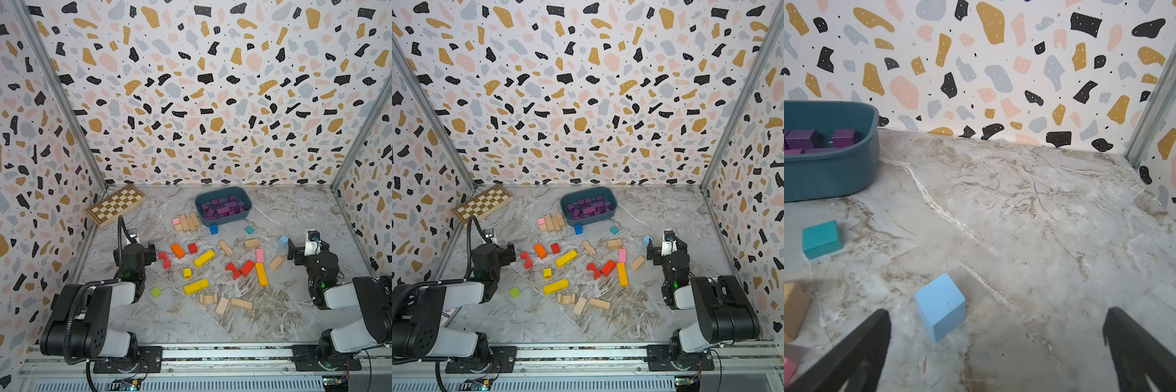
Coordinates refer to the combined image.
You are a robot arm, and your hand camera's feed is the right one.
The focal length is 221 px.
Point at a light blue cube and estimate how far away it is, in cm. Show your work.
Location: (940, 307)
Opposite edges: (924, 286), (955, 328)
Size in pixels = sqrt((955 - 924)^2 + (328 - 286)^2) = 52 px
True size: about 4.0 cm
Depth = focal length * true size / size in pixels = 221 * 4.0 / 52 = 17.0 cm
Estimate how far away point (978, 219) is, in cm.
27.9
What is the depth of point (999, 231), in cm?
26.8
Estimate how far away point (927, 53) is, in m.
0.407
